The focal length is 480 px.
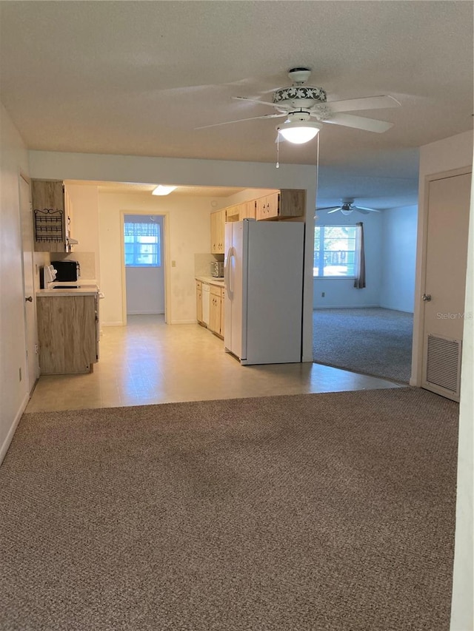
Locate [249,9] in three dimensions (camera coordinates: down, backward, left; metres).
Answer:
(-1.34, -2.11, -0.05)

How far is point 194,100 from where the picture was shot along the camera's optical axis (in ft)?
11.0

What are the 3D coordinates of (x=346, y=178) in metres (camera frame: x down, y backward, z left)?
(-2.01, -7.07, -1.61)

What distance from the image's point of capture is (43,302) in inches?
209

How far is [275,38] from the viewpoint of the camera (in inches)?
94.0

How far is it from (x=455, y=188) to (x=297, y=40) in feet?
8.82

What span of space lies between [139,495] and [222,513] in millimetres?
514

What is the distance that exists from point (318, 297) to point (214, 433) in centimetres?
903

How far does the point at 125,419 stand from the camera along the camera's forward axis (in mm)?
4000

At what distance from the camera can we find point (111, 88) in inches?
122

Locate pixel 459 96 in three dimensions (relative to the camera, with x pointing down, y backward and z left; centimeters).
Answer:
(-149, -328, -152)

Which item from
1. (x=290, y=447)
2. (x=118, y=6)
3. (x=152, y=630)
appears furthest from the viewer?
(x=290, y=447)

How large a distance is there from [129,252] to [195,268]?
7.24 feet

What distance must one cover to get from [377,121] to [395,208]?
30.8ft

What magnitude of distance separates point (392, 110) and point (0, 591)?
3.79 meters

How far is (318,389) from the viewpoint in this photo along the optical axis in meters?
4.91

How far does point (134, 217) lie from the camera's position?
34.7ft

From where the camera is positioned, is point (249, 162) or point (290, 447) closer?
point (290, 447)

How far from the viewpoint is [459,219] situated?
4.43 m

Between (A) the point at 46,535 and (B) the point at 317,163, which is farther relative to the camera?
(B) the point at 317,163

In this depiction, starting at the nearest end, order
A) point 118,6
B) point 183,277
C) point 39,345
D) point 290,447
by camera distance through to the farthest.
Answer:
point 118,6 → point 290,447 → point 39,345 → point 183,277

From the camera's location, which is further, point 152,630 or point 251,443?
point 251,443

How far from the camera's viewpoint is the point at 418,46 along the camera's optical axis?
8.18 feet
